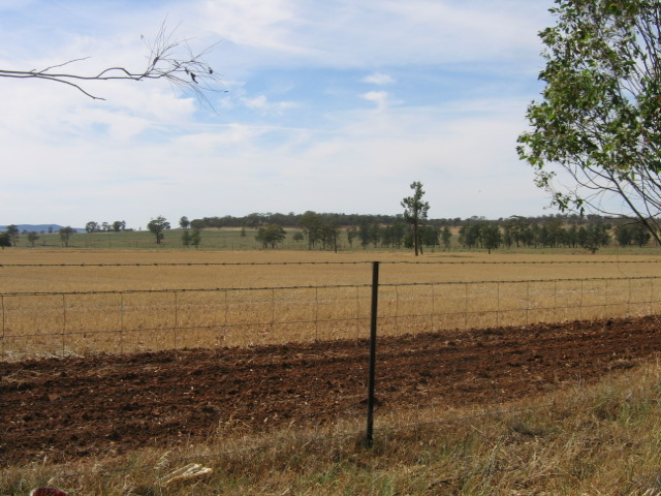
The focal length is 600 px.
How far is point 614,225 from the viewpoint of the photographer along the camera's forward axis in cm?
997

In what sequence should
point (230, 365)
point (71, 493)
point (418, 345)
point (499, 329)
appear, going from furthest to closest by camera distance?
point (499, 329)
point (418, 345)
point (230, 365)
point (71, 493)

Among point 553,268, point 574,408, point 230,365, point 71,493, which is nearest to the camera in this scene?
point 71,493

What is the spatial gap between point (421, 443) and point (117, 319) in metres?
14.8

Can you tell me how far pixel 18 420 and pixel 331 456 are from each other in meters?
4.18

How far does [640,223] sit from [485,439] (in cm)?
491

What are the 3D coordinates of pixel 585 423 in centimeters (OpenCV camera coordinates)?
(277, 190, 648)

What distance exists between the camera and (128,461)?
550cm

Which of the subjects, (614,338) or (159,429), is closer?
(159,429)

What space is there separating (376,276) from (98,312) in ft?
55.9

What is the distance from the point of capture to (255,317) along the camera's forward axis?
19.2 meters

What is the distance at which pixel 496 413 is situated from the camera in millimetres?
6695

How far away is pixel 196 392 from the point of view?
8539 mm

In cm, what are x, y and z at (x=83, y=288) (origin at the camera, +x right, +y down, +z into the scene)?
(-1296, 214, 3125)

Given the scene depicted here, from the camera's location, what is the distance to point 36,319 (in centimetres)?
1856

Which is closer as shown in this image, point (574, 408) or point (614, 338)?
point (574, 408)

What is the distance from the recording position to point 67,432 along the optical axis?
6828 millimetres

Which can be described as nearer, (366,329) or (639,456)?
(639,456)

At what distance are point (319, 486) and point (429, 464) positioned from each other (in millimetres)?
1082

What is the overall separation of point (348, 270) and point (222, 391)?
54267mm

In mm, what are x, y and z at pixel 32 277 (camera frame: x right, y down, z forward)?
(-21393, 2113, 42812)

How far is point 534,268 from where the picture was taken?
65375 millimetres

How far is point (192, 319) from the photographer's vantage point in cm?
1834
